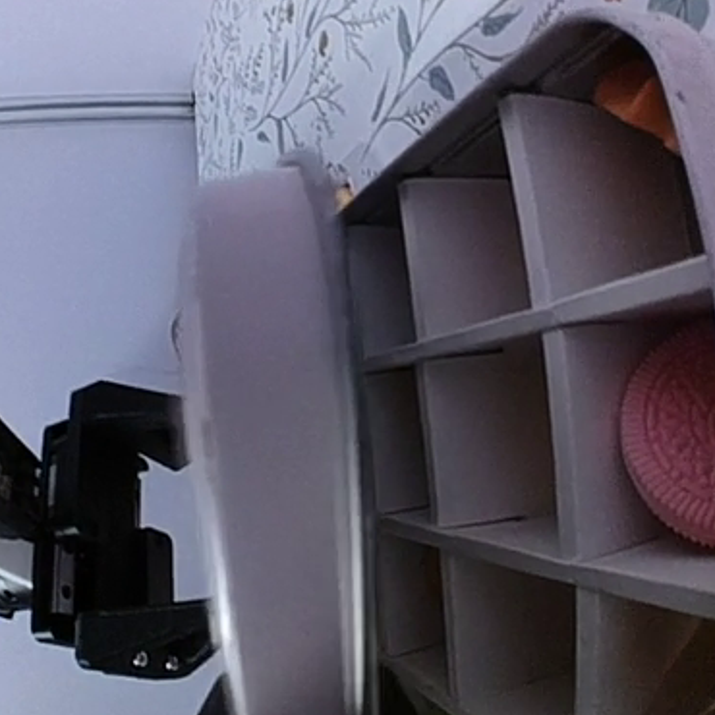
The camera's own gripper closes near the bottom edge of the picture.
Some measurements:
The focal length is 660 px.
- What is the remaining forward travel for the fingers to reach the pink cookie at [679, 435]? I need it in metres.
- 0.017 m
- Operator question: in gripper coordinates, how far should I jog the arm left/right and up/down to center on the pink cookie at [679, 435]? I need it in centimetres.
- 6.1 cm right, then 3.5 cm up
